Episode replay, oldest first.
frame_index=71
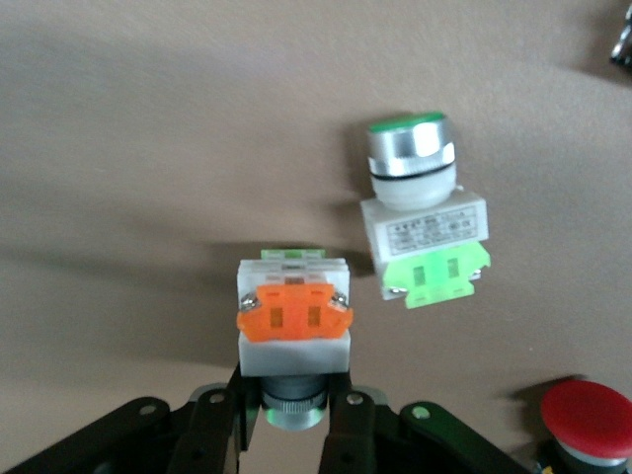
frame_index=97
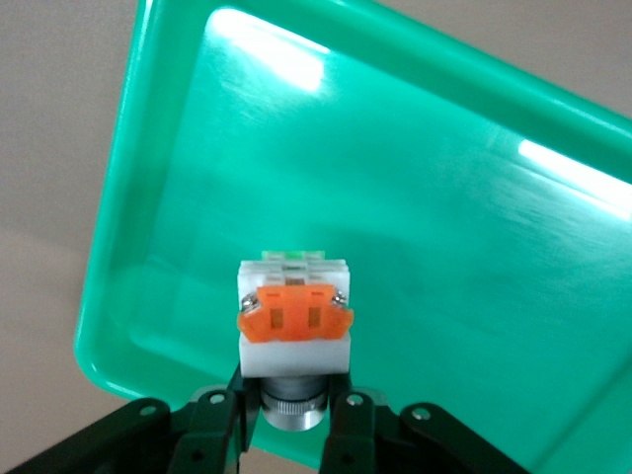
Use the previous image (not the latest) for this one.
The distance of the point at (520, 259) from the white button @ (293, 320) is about 0.10 m.
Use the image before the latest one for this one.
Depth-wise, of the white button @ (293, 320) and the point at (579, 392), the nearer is the white button @ (293, 320).
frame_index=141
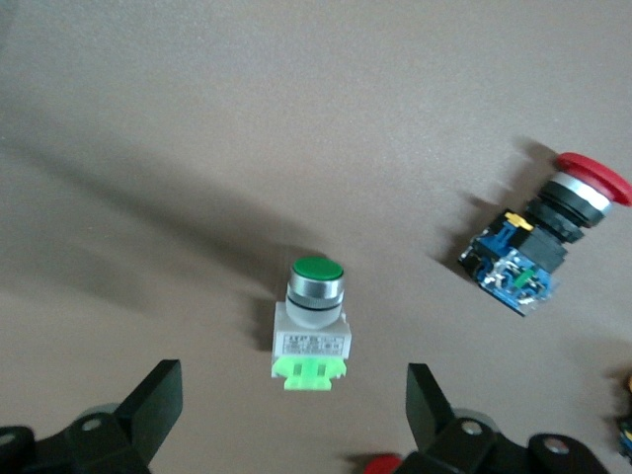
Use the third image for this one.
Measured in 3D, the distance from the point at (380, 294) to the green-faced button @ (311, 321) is 0.05 m.
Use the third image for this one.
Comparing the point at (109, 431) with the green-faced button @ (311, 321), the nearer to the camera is the point at (109, 431).
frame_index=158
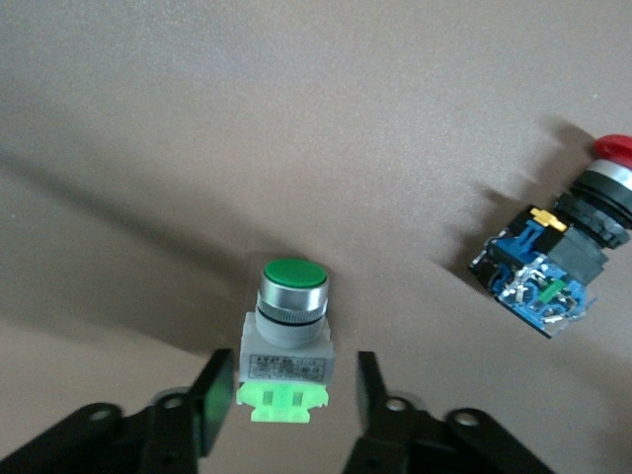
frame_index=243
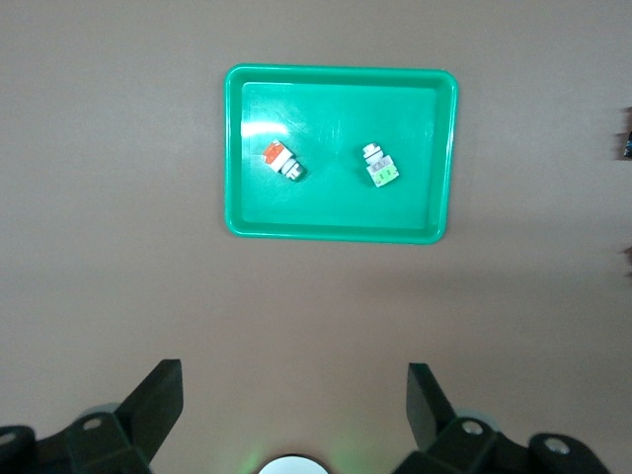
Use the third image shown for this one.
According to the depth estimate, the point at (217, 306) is 0.20 m from the camera.
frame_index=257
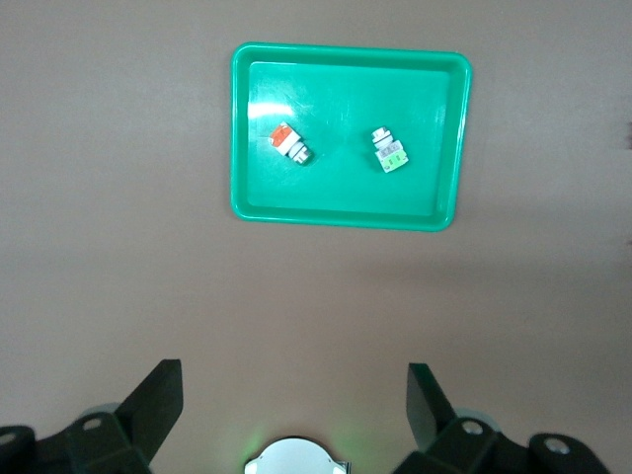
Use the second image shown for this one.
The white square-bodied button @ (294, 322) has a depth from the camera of 0.12 m.
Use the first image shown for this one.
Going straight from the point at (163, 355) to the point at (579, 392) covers 0.19 m.
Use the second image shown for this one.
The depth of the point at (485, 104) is 0.18 m.
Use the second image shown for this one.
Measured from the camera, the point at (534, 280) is 0.22 m away.
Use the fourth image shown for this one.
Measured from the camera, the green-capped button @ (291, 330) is 0.14 m away.
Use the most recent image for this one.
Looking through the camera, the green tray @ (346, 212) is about 0.60 m away.
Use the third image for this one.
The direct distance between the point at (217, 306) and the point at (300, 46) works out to 0.13 m.
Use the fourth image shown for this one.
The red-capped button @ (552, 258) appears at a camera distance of 0.14 m.
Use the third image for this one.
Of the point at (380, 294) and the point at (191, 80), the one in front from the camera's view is the point at (191, 80).
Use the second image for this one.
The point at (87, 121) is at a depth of 0.20 m.
